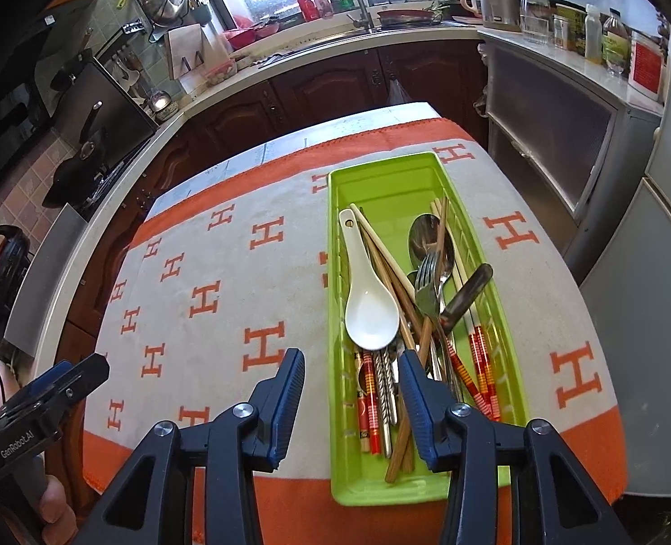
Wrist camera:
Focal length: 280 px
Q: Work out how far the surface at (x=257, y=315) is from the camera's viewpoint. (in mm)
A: About 271 millimeters
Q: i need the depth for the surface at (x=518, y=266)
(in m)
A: About 0.212 meters
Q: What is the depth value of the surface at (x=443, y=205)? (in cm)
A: About 24.8 centimeters
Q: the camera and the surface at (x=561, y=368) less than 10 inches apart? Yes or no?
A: Yes
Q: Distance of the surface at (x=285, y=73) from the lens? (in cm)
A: About 74.4 centimeters
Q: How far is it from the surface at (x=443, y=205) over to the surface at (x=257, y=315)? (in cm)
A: About 21.4 centimeters
